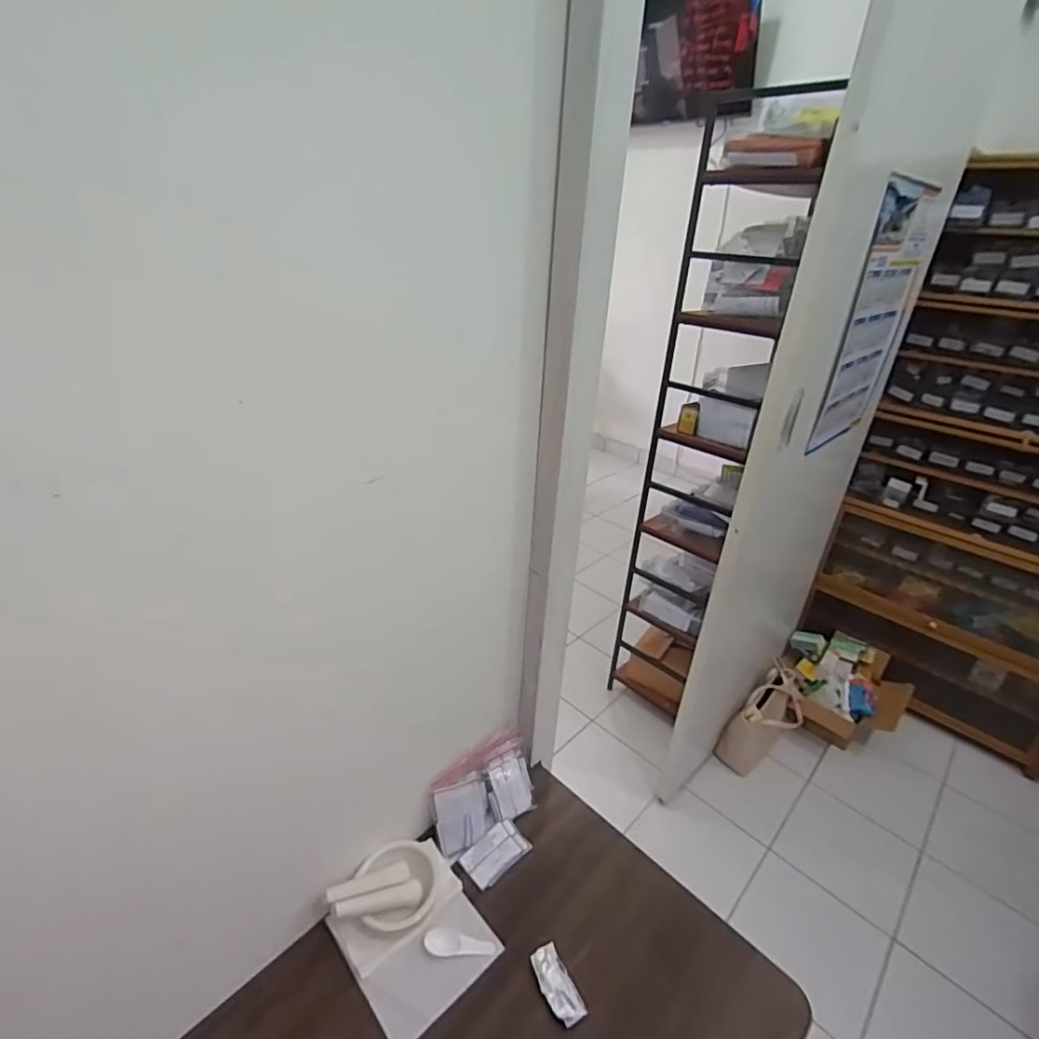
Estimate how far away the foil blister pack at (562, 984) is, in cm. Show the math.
Edges: (537, 948), (576, 1024)
Physical size ≈ 9.5 cm
Size in pixels = √((576 − 537)² + (1024 − 948)²) = 85 px
Focal length ≈ 550 px
Distance = focal length × physical size ÷ size in pixels = 550 × 9.5 ÷ 85 = 61.5 cm
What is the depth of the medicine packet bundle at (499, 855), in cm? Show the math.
Edges: (469, 877), (519, 831)
Physical size ≈ 9.1 cm
Size in pixels = √((519 − 469)² + (877 − 831)²) = 68 px
Distance = focal length × physical size ÷ size in pixels = 550 × 9.1 ÷ 68 = 73.6 cm
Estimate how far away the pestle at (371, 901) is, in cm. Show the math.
Edges: (332, 915), (422, 886)
Physical size ≈ 11.0 cm
Size in pixels = √((422 − 332)² + (915 − 886)²) = 95 px
Distance = focal length × physical size ÷ size in pixels = 550 × 11.0 ÷ 95 = 63.7 cm
